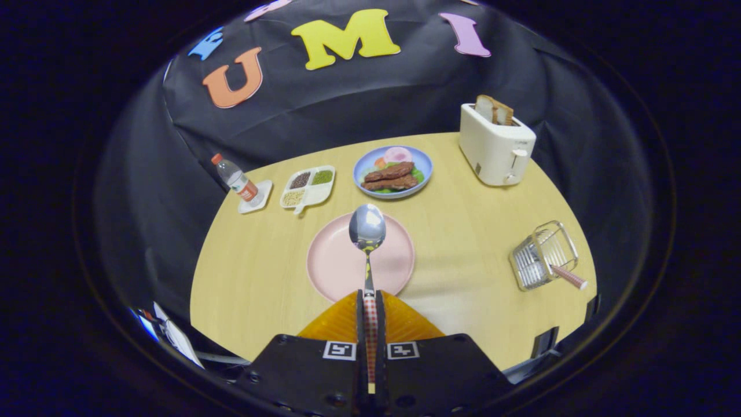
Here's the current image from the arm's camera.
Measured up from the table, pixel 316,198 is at 1.8 centimeters.
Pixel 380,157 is 2.2 centimeters above the table.
